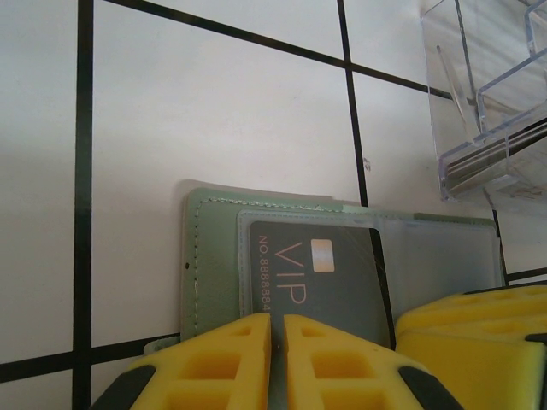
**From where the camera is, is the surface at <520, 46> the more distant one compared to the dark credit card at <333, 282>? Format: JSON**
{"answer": true}

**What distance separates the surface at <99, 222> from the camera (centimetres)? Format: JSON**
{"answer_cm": 8.7}

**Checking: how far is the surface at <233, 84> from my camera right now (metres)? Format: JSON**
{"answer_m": 0.115}

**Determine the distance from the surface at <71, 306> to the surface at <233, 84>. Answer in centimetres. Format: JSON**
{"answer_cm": 8.2}

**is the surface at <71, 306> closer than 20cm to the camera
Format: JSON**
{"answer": true}

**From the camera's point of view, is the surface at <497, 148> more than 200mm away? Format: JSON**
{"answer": false}

